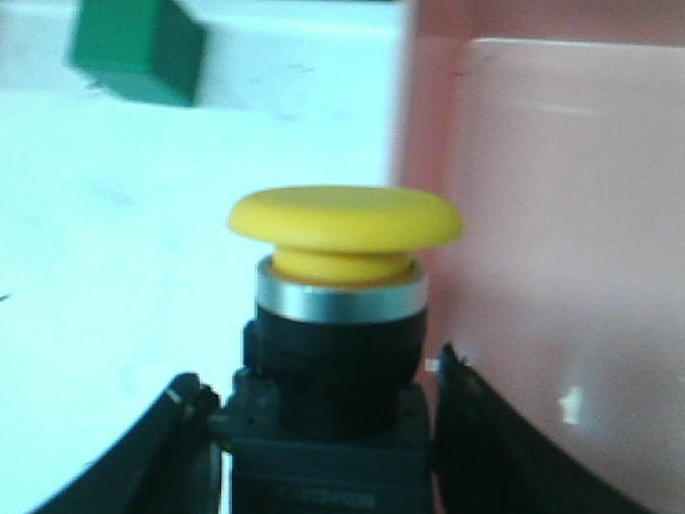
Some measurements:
Is it pixel (209,505) or pixel (615,175) that's farther from the camera? Format: JSON Answer: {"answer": "pixel (615,175)"}
Looking at this photo, what's the depth of pixel (495,165), in centimeters? Format: JSON Answer: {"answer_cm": 31.5}
For pixel (157,246) and pixel (567,281), which is farther from the camera? Format: JSON Answer: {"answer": "pixel (157,246)"}
Please tell me the depth of pixel (622,318) as seen from the camera. [centimeters] Format: JSON Answer: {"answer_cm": 29.3}
